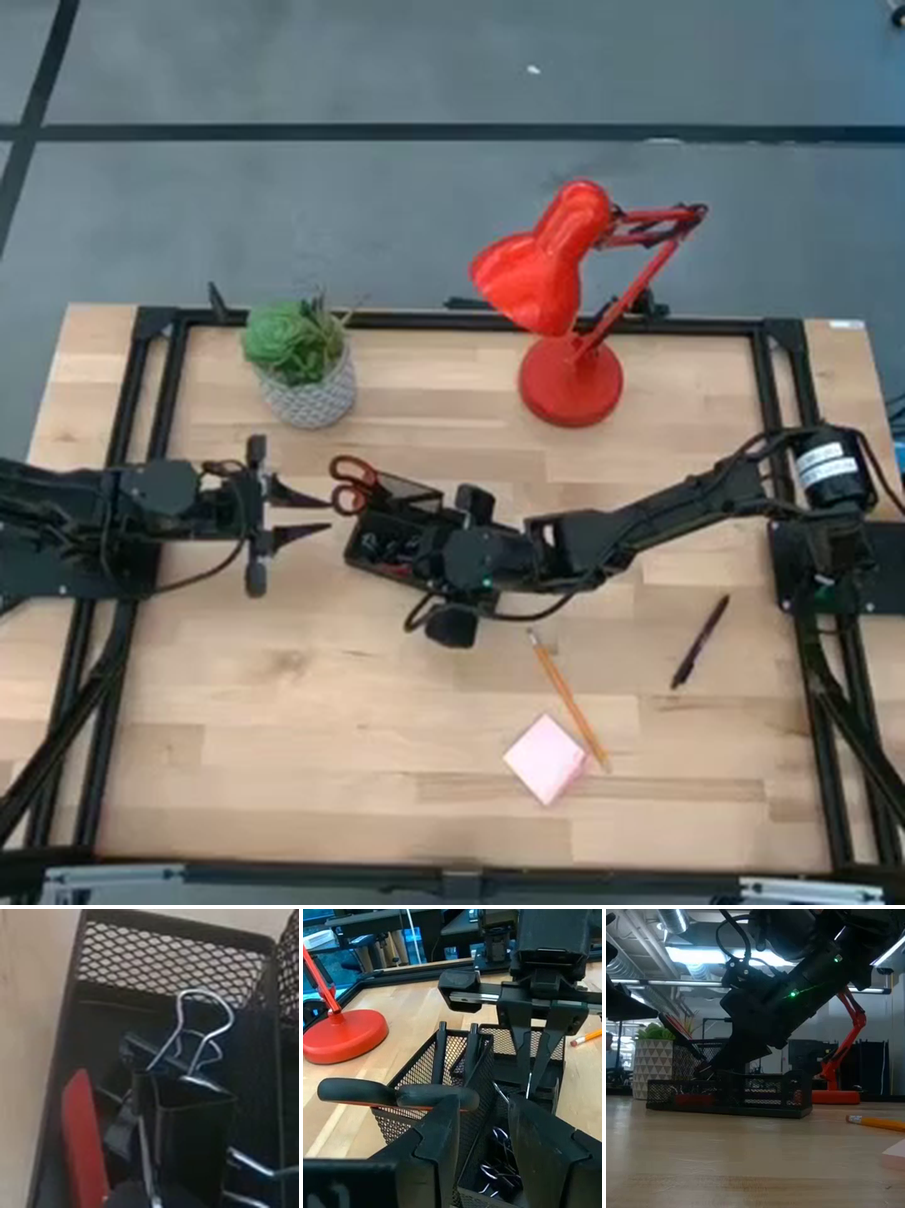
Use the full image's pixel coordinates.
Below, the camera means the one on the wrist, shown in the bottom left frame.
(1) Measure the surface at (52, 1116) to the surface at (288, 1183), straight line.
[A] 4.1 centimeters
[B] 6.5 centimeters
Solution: B
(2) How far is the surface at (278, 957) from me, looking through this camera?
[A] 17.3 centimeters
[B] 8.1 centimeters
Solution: A
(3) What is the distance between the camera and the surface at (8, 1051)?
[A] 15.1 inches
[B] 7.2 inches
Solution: B
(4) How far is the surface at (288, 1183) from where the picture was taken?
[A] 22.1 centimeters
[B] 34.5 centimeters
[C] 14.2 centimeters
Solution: C
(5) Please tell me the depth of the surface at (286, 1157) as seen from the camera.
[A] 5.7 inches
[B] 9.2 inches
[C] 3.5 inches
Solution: A
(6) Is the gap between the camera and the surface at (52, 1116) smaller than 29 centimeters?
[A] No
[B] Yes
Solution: B
